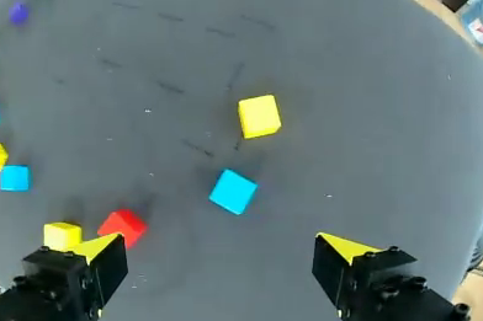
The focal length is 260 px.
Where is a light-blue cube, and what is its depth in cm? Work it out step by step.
Position in the image: (234, 191)
Edge pixels: (215, 182), (249, 201)
Size in pixels = √((249 − 215)² + (201 − 182)²) = 39 px
True size ≈ 3.4 cm
Distance = focal length × true size / size in pixels = 260 × 3.4 / 39 = 22.7 cm
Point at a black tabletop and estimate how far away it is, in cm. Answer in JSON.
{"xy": [344, 46], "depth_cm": 27.0}
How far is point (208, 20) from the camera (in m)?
0.283
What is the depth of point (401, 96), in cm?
25.8
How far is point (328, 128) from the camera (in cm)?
25.7
